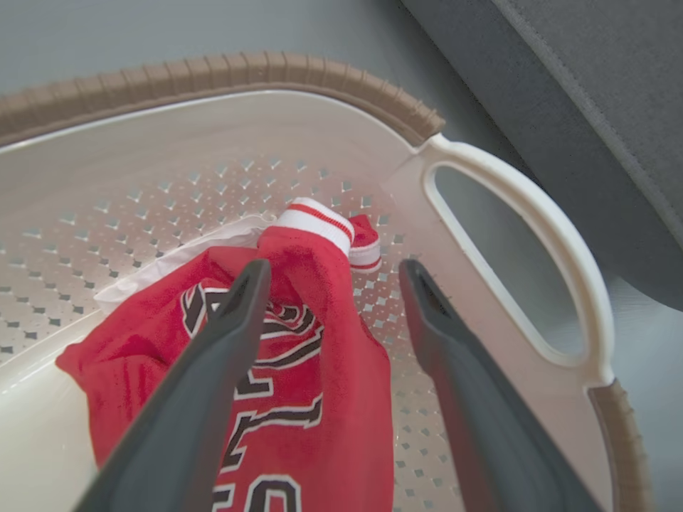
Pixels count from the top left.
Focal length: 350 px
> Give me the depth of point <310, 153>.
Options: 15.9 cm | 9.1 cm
15.9 cm
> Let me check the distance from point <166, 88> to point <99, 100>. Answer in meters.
0.021 m
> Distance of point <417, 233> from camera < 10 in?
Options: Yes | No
Yes
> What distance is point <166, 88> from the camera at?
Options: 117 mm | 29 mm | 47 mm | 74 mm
117 mm
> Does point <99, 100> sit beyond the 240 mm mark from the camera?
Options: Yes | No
No
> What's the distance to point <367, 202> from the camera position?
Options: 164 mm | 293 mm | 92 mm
164 mm
